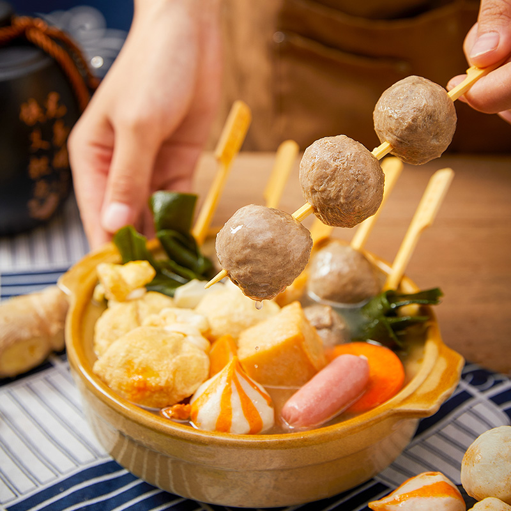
open gripper how much for the three meatball skewer @ [345, 185] (centimeters)? Roughly is fine. Answer in a sentence. To grasp the three meatball skewer @ [345, 185], the gripper must open about 3 cm.
Compare the depth of the fried tofu puff @ [153, 367] and the three meatball skewer @ [345, 185]; which is closer to the camera? Answer in a sentence. Of the fried tofu puff @ [153, 367] and the three meatball skewer @ [345, 185], the one in front from the camera's view is the three meatball skewer.
What's the camera's distance to the ceramic pot @ [253, 453] (centimeters)? Roughly is fine. Answer in a sentence. Judging by eye, the ceramic pot @ [253, 453] is 32 cm from the camera.
How far is the bamboo skewer @ [378, 154] from where the picture was taken (centimeters)? Roughly is fine. Answer in a sentence. The camera sees the bamboo skewer @ [378, 154] at a depth of 31 cm.
